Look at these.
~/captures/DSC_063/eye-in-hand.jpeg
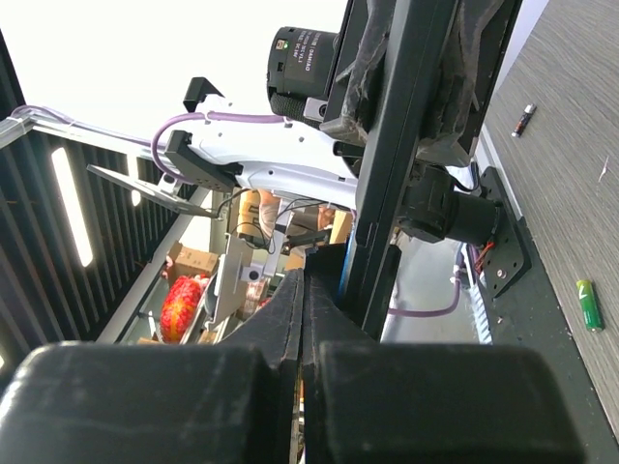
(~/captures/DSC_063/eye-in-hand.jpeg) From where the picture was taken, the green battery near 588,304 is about 301 millimetres away.
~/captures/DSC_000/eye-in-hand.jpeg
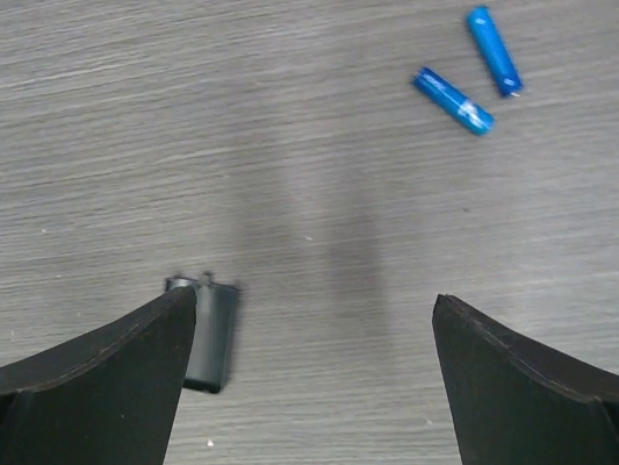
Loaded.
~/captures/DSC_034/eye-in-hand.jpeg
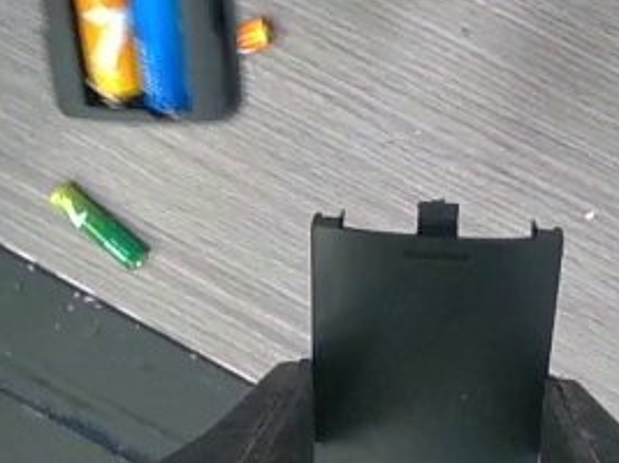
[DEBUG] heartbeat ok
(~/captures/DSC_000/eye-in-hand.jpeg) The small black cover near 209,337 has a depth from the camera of 237 millimetres.
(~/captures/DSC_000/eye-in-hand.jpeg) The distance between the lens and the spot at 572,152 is 211 millimetres.
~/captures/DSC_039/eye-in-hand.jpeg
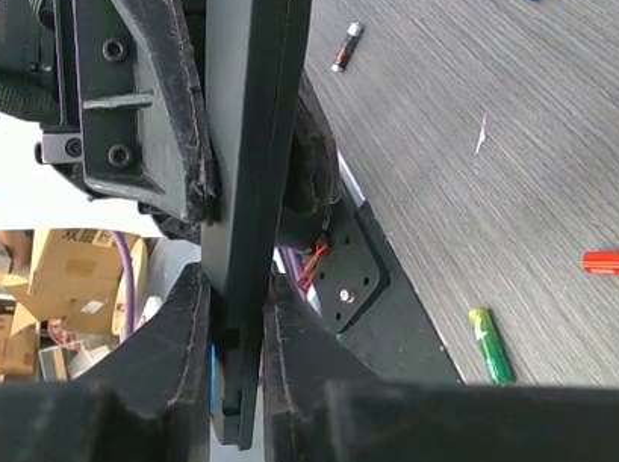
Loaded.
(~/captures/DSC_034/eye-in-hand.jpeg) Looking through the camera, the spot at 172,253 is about 375 millimetres away.
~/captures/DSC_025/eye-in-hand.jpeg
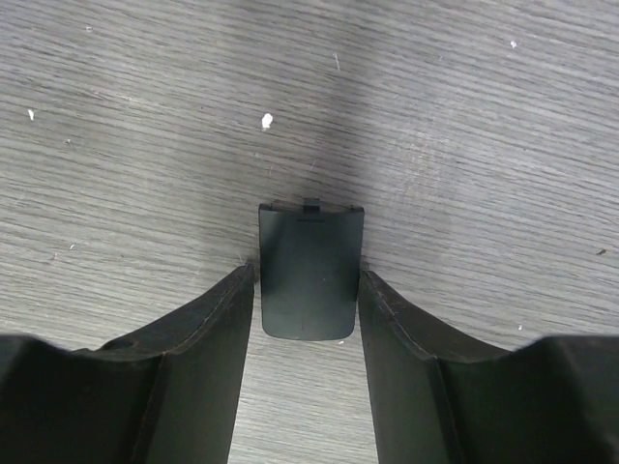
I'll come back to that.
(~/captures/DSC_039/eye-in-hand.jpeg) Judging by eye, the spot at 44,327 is 3922 millimetres from the camera.
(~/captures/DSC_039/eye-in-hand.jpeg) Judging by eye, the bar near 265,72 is 85 millimetres from the camera.
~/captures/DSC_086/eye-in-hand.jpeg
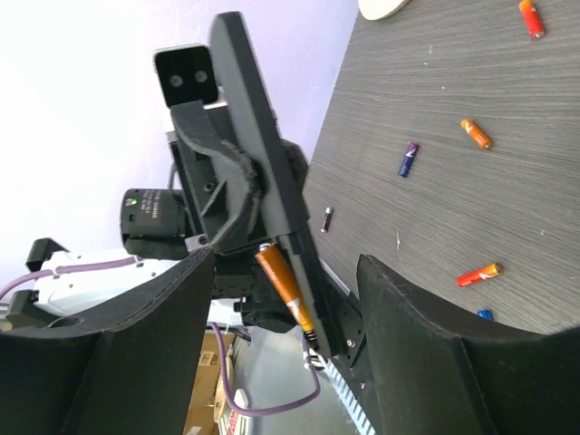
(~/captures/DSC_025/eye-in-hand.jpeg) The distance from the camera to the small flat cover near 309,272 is 142 millimetres.
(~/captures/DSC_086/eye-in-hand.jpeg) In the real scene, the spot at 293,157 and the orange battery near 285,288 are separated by 57 millimetres, point to point.
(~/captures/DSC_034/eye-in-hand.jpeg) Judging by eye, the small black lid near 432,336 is 140 millimetres from the camera.
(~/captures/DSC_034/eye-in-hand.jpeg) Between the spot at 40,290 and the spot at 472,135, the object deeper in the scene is the spot at 40,290.
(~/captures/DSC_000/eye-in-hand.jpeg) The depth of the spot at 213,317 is 236 millimetres.
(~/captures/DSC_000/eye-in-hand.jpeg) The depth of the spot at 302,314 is 230 millimetres.
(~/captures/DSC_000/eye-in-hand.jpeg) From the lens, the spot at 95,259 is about 245 millimetres away.
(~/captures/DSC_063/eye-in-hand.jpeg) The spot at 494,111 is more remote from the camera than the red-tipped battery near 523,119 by 103 millimetres.
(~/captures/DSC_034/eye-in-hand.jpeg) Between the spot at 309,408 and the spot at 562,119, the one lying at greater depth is the spot at 562,119.
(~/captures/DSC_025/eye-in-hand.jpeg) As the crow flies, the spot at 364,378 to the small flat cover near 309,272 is 65 millimetres.
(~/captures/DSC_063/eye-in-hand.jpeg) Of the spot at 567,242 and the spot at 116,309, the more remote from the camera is the spot at 116,309.
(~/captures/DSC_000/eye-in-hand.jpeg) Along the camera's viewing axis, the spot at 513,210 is 215 millimetres out.
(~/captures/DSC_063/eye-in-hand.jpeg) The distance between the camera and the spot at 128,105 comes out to 781 millimetres.
